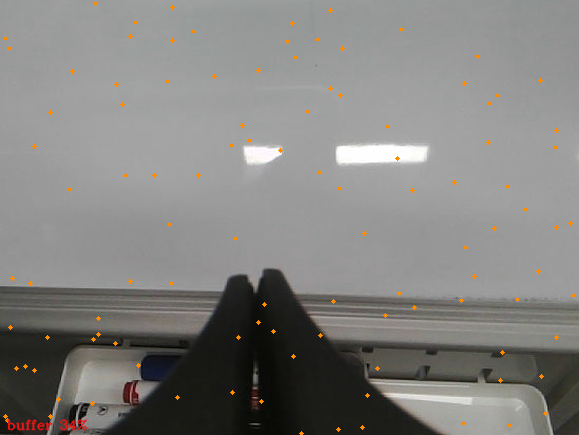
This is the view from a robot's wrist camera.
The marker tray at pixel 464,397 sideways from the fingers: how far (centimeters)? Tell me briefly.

Close to 14.0 cm to the right.

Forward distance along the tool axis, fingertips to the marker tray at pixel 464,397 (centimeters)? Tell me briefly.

The marker tray at pixel 464,397: 17.1 cm.

